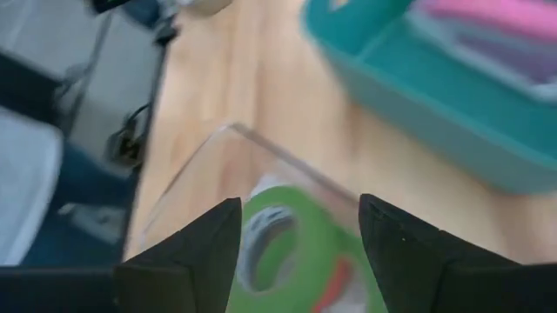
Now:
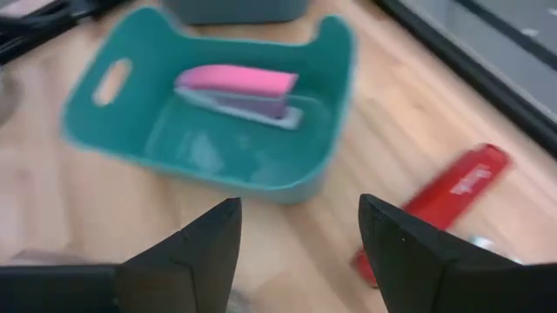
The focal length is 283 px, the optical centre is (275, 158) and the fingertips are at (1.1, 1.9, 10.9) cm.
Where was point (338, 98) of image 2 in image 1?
out of view
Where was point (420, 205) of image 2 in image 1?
out of view
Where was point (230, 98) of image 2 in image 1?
[482, 39]
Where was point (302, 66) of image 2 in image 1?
out of view
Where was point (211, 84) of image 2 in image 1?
[472, 14]
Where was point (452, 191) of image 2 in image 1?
out of view
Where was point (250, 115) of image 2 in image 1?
[493, 68]
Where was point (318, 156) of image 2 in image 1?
out of view
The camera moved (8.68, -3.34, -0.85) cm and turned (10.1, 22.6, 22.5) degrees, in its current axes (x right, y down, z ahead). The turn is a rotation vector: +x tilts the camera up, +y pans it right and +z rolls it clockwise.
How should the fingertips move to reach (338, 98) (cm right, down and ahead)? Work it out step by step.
In image 1: out of view, so can't triangulate
Depth ≈ 31.9 cm
Right of the camera = (x − centre x) × depth / focal length = (338 − 275) × 31.9 / 283 = 7.1 cm
Down from the camera = (y − centre y) × depth / focal length = (98 − 158) × 31.9 / 283 = -6.8 cm
Offset = (right, down, depth) − fingertips = (7.1, -6.8, 31.9) − (1.1, 1.9, 10.9) = (6.0, -8.7, 21.0) cm
Is that point where the fingertips would close? no
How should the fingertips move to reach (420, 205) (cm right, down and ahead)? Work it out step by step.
In image 1: out of view, so can't triangulate
Depth ≈ 24.9 cm
Right of the camera ≈ 12.9 cm
Down from the camera ≈ 4.2 cm
Offset = (right, down, depth) − fingertips = (12.9, 4.2, 24.9) − (1.1, 1.9, 10.9) = (11.8, 2.3, 14.0) cm
Is that point where the fingertips would close? no
